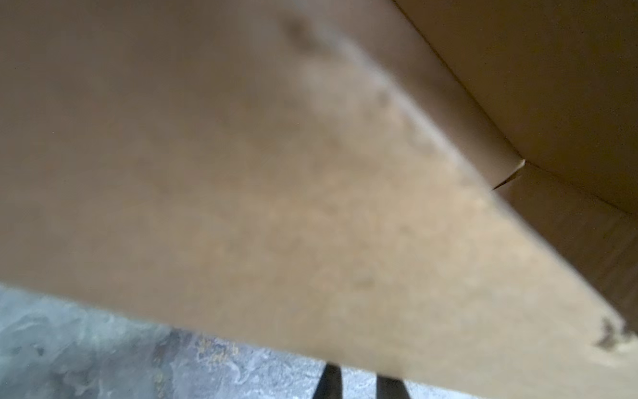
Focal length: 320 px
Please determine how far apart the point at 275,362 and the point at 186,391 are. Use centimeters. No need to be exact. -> 4 centimeters
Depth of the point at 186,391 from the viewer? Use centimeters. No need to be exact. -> 13 centimeters
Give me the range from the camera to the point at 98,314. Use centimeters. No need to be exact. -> 12 centimeters
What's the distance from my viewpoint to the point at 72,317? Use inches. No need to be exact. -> 4 inches
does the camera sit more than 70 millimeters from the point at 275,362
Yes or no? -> Yes
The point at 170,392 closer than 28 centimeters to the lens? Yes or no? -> Yes
